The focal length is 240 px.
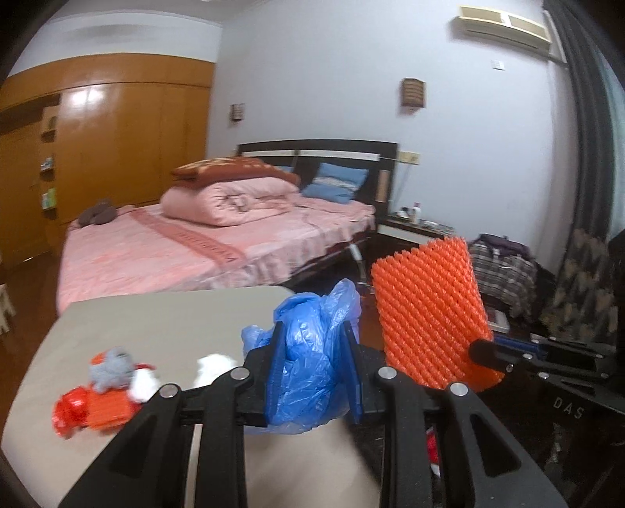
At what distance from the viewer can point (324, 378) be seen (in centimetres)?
10.2

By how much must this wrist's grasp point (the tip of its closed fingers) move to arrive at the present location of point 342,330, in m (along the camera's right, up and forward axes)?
(0.015, 0.004, -0.018)

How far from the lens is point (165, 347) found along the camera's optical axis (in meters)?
0.311

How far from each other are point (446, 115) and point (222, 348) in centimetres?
195.0

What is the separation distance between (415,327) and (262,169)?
126.3 cm

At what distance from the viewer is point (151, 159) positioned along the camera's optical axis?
2372 millimetres

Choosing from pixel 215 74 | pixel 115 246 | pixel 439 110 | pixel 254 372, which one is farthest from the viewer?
pixel 215 74

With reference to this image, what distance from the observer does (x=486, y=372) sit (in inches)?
5.14

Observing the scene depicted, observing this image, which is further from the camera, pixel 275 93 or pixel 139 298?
pixel 275 93

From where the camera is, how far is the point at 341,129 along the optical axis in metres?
1.825

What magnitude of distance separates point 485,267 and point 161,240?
71.15 inches

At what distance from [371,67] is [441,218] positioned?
4.675ft

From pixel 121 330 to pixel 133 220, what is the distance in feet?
4.310

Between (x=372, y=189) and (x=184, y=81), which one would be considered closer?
(x=372, y=189)

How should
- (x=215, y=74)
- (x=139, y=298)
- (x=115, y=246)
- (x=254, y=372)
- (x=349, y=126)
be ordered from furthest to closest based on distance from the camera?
(x=215, y=74)
(x=349, y=126)
(x=115, y=246)
(x=139, y=298)
(x=254, y=372)

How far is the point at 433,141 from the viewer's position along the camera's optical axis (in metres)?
1.447

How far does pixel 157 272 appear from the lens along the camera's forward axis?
0.654 meters

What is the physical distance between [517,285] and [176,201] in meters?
2.169

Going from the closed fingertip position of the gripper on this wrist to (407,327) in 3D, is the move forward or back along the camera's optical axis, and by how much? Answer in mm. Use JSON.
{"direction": "forward", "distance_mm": 50}

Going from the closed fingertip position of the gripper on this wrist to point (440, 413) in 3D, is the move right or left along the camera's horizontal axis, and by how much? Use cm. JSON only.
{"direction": "right", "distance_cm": 4.3}

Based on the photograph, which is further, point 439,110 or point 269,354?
point 439,110

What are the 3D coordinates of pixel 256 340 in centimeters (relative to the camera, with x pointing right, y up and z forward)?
(-3.2, -4.2, 12.9)

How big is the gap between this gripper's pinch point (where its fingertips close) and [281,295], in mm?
373

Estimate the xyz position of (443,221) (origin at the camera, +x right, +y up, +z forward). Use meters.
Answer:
(0.981, 0.336, 1.584)

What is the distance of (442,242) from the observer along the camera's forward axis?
20.3 cm

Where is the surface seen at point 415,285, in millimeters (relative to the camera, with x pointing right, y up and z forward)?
(89, -17, 193)

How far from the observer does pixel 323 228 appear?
1298mm
